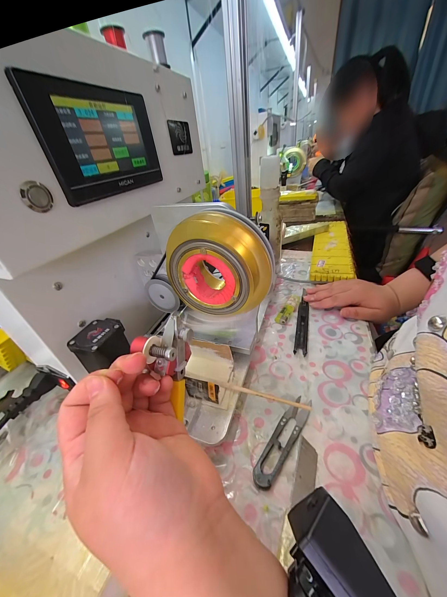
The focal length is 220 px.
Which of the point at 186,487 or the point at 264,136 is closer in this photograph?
the point at 186,487

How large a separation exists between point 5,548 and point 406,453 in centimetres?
33.2

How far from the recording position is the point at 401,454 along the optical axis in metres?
0.158

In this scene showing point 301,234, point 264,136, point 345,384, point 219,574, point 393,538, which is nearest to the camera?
point 219,574

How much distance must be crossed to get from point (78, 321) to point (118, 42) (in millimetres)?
316

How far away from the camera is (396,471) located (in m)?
0.157

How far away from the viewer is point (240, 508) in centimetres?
18.9

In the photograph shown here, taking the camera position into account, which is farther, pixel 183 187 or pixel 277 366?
pixel 183 187

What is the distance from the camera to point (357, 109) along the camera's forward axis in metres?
0.972

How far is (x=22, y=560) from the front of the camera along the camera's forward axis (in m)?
0.176

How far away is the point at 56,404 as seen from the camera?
0.285 metres

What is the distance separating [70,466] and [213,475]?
0.081m

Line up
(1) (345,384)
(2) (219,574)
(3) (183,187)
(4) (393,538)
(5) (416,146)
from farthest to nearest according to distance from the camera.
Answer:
(5) (416,146)
(3) (183,187)
(1) (345,384)
(4) (393,538)
(2) (219,574)

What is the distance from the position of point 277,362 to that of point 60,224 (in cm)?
29.1

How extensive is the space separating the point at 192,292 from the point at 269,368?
0.154m

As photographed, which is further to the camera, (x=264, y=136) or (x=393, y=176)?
(x=393, y=176)

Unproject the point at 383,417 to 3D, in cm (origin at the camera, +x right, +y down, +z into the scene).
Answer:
(14.5, 10.8, 19.7)

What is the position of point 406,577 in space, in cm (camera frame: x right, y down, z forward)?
(12.7, 19.4, 15.2)

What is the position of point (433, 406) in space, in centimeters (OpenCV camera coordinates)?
(14.5, 7.5, 15.0)

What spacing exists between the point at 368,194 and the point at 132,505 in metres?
1.478

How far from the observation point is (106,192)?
0.211 m

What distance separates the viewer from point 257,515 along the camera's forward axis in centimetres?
18.4

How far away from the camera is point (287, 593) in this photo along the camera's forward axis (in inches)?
4.09
